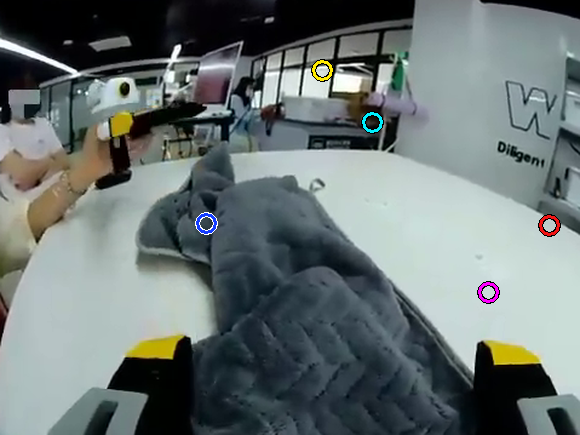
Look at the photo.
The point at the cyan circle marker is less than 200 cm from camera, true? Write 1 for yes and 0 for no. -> 0
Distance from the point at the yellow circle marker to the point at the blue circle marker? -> 528.8 cm
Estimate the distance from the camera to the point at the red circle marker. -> 45.4 cm
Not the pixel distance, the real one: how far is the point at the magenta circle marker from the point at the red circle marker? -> 56.6 cm
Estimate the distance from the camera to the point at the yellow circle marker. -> 457.8 cm
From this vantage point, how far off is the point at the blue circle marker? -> 26.3 cm
